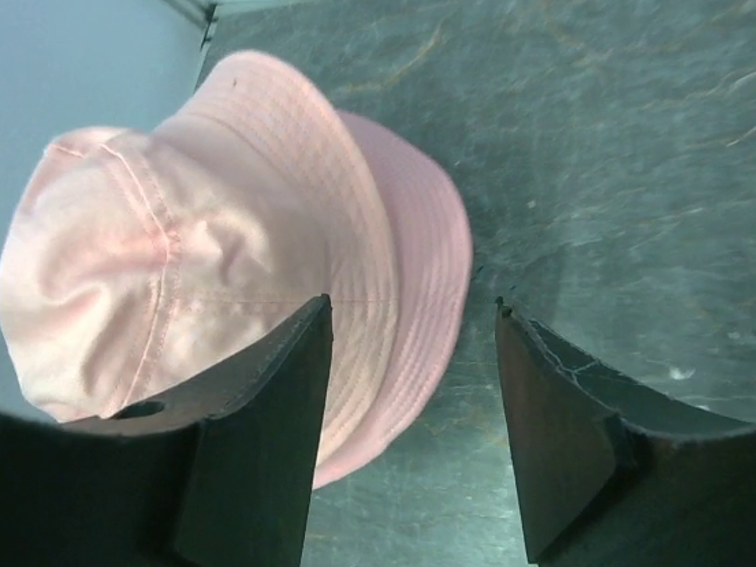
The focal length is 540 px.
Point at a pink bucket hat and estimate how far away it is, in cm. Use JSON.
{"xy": [163, 246], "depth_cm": 21.7}
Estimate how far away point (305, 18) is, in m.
0.60
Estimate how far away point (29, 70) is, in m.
0.58
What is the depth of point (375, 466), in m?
0.42
